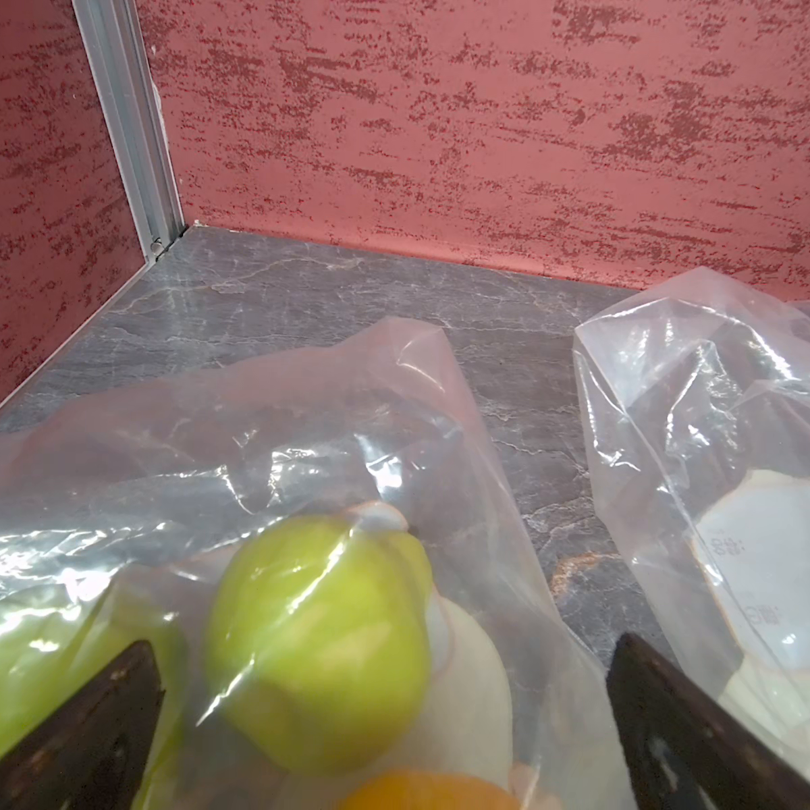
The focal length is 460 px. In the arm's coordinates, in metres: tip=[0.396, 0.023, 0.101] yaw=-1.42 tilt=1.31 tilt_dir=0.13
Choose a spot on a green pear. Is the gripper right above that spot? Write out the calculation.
Green pear: pixel (316, 646)
Spot straight below the gripper: (371, 732)
Gap right in the picture: about -0.017 m
Gap up in the picture: about 0.016 m
Picture right, in the arm's axes = (cos(yaw), sin(yaw)) = (cos(-1.42), sin(-1.42)) = (0.150, -0.989)
Picture up, in the arm's axes = (-sin(yaw), cos(yaw)) = (0.989, 0.150)
Move = gap right * picture right + gap up * picture up = -0.017 * (0.150, -0.989) + 0.016 * (0.989, 0.150) = (0.013, 0.019) m
New position = tip + move = (0.396, 0.023) + (0.013, 0.019) = (0.409, 0.042) m
Length of the move = sqrt(0.013^2 + 0.019^2) = 0.023 m
Lined up (within 0.02 m)? 0.023 >= 0.02, so no
